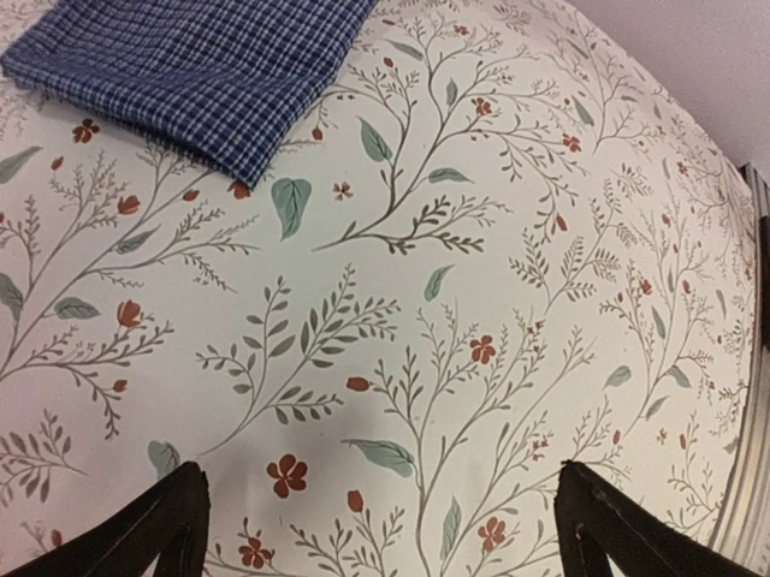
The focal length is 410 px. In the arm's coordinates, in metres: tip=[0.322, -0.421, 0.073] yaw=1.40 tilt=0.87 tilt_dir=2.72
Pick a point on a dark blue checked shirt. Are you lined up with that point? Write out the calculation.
Dark blue checked shirt: pixel (212, 78)
Where the gripper would land, going straight down: (337, 471)
Error right in the picture ≈ -0.079 m
Error up in the picture ≈ 0.182 m
Picture right, in the arm's axes = (cos(yaw), sin(yaw)) = (cos(1.40), sin(1.40)) = (0.170, 0.985)
Picture up, in the arm's axes = (-sin(yaw), cos(yaw)) = (-0.985, 0.170)
Move = error right × picture right + error up × picture up = -0.079 × (0.170, 0.985) + 0.182 × (-0.985, 0.170) = (-0.193, -0.047) m
New position = tip + move = (0.322, -0.421) + (-0.193, -0.047) = (0.129, -0.468) m
Distance to move = √((-0.193)² + (-0.047)²) = 0.199 m
Lined up (within 0.02 m)? 0.199 ≥ 0.02, so no
